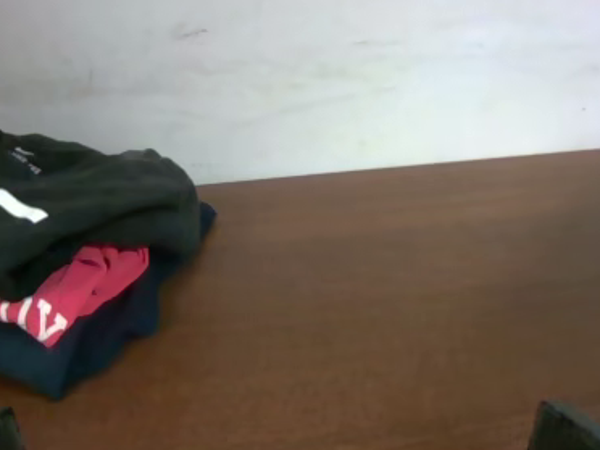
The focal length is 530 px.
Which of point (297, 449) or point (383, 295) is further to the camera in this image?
point (383, 295)

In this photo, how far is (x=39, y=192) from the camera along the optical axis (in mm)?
344

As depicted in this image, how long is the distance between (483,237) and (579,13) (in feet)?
0.959

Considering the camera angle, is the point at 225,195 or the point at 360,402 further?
the point at 225,195

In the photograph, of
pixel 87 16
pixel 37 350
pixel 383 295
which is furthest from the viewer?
pixel 87 16

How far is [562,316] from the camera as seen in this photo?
15.05 inches

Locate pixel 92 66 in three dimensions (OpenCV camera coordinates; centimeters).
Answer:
(-21.9, -16.6, 55.0)

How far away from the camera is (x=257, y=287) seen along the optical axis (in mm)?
430

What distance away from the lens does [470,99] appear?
0.611m

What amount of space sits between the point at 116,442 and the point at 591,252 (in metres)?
0.403

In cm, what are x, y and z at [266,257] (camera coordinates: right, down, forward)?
(-3.1, 3.0, 47.3)

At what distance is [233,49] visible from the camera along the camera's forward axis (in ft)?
1.830

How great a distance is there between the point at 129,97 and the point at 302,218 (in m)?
0.232

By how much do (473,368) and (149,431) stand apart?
208 millimetres

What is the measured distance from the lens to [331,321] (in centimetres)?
38.8

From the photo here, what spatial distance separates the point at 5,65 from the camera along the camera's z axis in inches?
21.29

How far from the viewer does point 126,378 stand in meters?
0.343

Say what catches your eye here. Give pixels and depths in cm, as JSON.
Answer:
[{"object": "pale wall", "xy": [410, 52], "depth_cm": 58.0}]
